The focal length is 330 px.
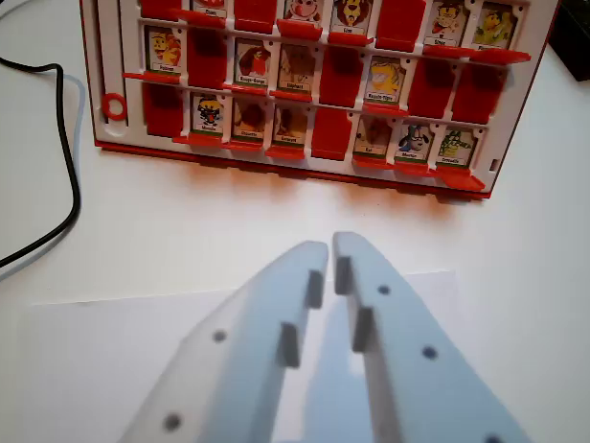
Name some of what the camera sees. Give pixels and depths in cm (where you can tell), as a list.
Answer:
- seventh card [414, 142]: 24.3 cm
- game board [110, 77]: 23.8 cm
- black cable [70, 174]
- white table [531, 268]: 24.1 cm

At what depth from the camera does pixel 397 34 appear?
0.690 feet

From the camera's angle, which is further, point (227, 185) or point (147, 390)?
point (227, 185)

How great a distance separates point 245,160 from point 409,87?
0.427 ft

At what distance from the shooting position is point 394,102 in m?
0.231

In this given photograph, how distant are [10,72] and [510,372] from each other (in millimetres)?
471

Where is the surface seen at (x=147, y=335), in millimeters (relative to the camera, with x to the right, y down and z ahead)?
(-96, 74, 218)

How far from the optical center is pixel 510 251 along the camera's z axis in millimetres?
246

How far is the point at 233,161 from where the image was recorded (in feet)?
0.877

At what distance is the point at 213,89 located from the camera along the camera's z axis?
0.235 meters

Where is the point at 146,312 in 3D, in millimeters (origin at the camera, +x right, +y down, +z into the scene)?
(-99, 60, 224)

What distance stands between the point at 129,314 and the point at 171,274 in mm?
35

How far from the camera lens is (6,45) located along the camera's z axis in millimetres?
311

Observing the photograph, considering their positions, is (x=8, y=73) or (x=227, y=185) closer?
(x=227, y=185)

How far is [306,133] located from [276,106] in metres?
0.029

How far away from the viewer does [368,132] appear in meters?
0.242

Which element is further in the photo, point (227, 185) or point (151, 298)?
point (227, 185)

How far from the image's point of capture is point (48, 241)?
0.785 ft
